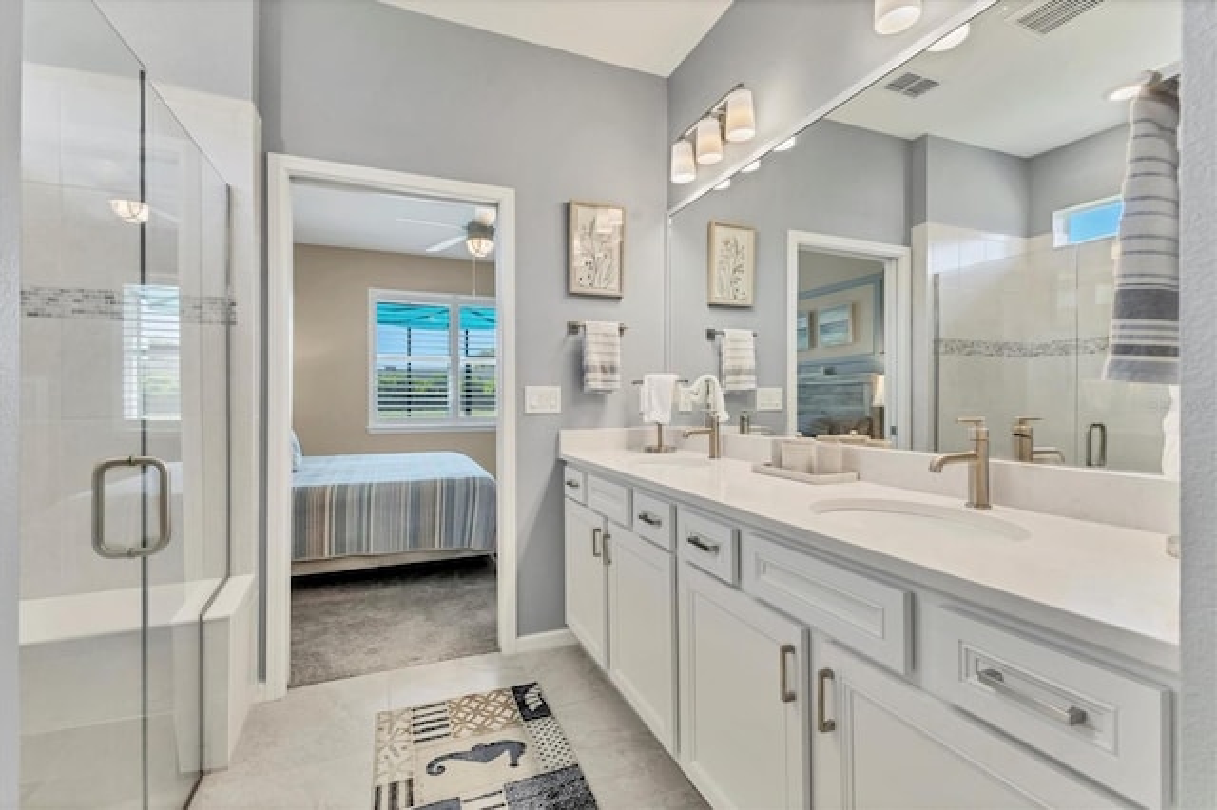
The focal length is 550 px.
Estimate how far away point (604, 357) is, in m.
2.52
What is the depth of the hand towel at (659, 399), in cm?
246.3
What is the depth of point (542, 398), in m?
2.51
